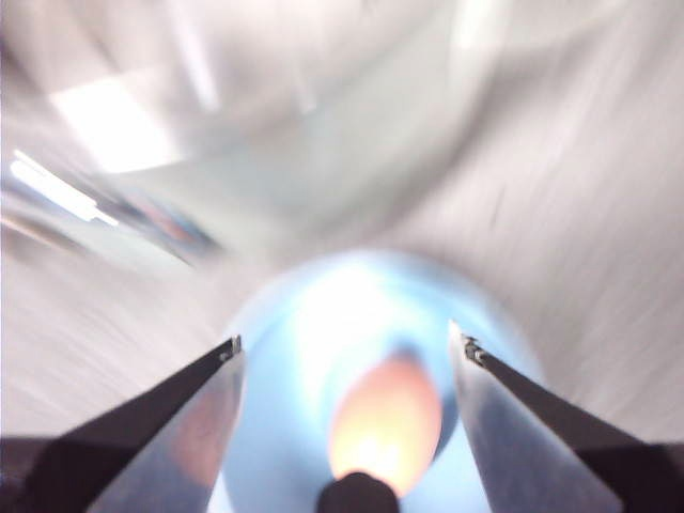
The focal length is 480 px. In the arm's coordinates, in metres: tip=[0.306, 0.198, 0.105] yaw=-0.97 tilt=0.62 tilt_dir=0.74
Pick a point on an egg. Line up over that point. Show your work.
Egg: at (385, 422)
Spot straight below the gripper: (363, 355)
Error right in the picture ~ 0.009 m
Error up in the picture ~ -0.024 m
Picture right, in the arm's axes = (cos(yaw), sin(yaw)) = (cos(-0.97), sin(-0.97)) = (0.565, -0.825)
Picture up, in the arm's axes = (-sin(yaw), cos(yaw)) = (0.825, 0.565)
Move = error right * picture right + error up * picture up = 0.009 * (0.565, -0.825) + (-0.024) * (0.825, 0.565) = (-0.015, -0.021) m
Goal = tip + move = (0.306, 0.198) + (-0.015, -0.021) = (0.291, 0.177) m
Distance to move = sqrt((-0.015)**2 + (-0.021)**2) = 0.026 m
Lined up before the move (within 0.02 m)? 0.026 >= 0.02, so no
